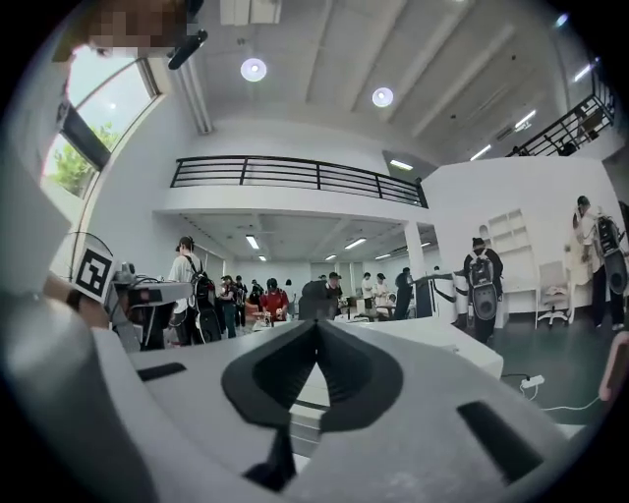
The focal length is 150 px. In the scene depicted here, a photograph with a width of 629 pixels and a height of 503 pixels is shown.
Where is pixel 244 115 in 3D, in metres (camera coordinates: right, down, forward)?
(-1.915, -3.527, 2.964)

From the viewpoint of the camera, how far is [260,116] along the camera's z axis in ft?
10.093

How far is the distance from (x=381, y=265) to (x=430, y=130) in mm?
6472

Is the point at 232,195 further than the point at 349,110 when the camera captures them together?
No

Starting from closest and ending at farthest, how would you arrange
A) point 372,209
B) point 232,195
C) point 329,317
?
point 329,317 < point 232,195 < point 372,209

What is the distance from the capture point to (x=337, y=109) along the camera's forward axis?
3.669 meters

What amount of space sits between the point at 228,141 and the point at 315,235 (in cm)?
348.0

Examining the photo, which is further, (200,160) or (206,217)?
(206,217)

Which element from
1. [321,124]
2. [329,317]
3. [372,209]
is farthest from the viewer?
[321,124]

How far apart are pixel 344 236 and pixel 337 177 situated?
2.032 metres

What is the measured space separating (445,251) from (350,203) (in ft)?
8.835

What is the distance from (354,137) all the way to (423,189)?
249.4 cm

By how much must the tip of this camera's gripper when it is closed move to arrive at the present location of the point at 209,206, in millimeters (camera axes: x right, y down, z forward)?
(-1876, -766, 2161)

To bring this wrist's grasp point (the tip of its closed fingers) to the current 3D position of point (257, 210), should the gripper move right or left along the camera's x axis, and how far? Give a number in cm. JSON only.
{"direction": "left", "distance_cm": 103.3}

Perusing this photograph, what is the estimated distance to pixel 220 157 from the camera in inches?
100.73

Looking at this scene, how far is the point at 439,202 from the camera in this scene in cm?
306.2

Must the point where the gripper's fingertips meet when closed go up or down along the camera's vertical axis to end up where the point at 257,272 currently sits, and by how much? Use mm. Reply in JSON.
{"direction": "down", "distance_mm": 1107}

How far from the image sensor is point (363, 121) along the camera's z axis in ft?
12.602

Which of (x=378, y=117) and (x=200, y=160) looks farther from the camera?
(x=378, y=117)

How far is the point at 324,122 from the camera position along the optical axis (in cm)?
350.4

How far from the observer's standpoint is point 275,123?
316.4cm

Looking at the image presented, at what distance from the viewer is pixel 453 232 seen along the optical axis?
8.926 ft

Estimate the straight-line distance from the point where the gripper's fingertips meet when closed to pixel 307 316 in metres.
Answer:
1.415

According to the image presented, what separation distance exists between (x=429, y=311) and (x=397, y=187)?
335.4 centimetres

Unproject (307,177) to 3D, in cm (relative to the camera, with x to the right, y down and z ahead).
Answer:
(-18.4, -149.8, 301.7)

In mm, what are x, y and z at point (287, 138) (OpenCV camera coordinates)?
(-705, -2724, 3192)

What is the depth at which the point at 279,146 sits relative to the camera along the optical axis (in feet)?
10.167
